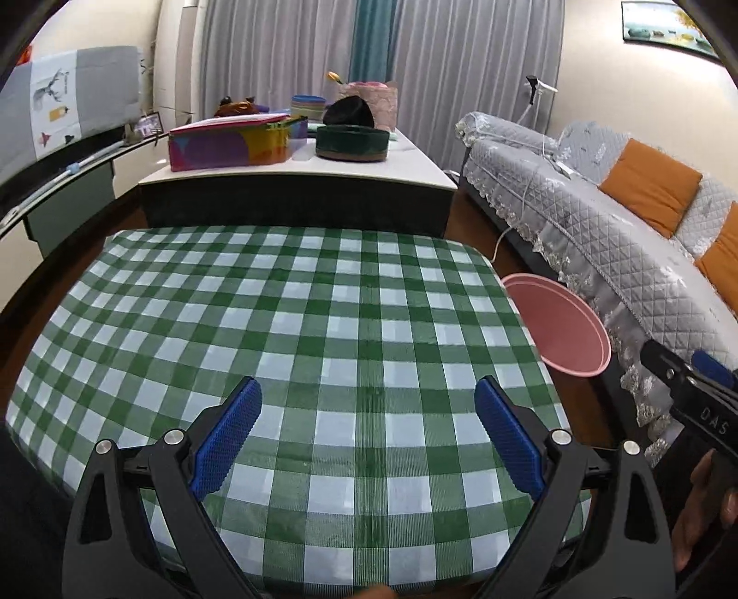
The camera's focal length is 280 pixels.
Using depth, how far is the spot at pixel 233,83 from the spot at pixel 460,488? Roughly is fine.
261 cm
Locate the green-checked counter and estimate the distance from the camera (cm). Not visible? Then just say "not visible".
295,322, 30 cm
